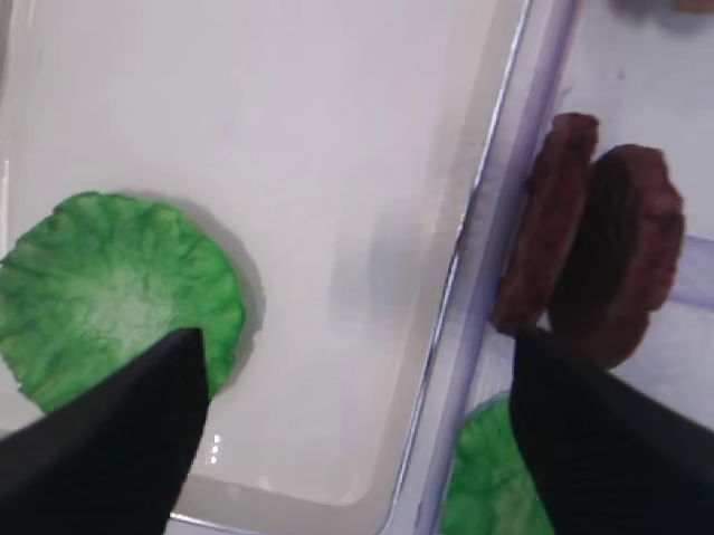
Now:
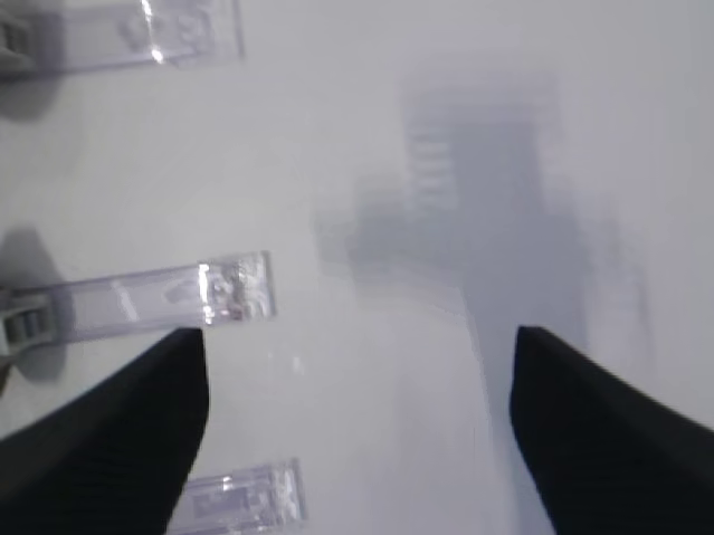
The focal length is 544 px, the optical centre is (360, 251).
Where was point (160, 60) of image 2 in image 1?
out of view
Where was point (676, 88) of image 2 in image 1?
out of view
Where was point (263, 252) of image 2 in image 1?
out of view
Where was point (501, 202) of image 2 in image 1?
out of view
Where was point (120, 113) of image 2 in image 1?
out of view
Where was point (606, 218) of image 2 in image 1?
out of view
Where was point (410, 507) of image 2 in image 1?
out of view
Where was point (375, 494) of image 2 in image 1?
out of view
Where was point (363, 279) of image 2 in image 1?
out of view
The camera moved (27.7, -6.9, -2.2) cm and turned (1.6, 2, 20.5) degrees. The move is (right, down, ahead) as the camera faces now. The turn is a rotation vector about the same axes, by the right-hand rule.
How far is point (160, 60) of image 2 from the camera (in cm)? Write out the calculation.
Same point in image 1: out of view, so can't triangulate
Depth ≈ 29.0 cm
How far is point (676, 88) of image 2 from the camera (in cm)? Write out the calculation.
Same point in image 1: out of view, so can't triangulate
Depth ≈ 30.0 cm
